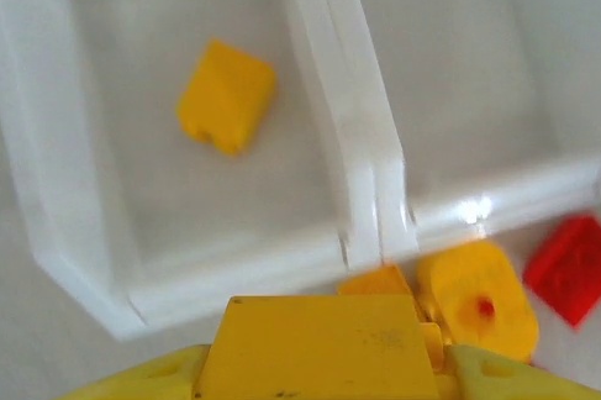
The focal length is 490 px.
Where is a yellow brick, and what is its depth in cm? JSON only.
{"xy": [225, 103], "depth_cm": 21.2}
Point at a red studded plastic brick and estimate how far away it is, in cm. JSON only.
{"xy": [581, 258], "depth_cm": 23.3}
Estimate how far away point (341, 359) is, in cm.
7.4
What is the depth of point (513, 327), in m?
0.218
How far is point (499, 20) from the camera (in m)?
0.257
